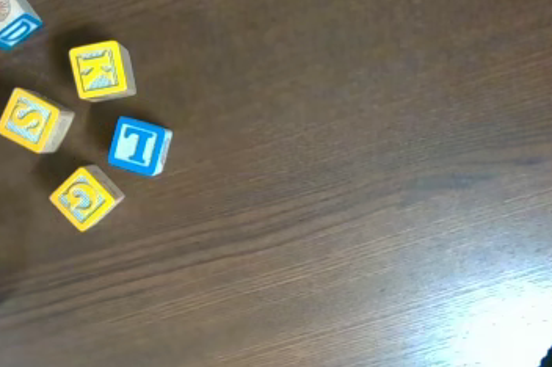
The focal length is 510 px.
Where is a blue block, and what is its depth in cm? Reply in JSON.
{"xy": [140, 148], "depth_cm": 31.4}
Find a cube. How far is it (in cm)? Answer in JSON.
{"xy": [3, 16], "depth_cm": 30.3}
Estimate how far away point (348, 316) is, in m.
0.360
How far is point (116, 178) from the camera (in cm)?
34.6
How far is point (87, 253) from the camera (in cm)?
35.3
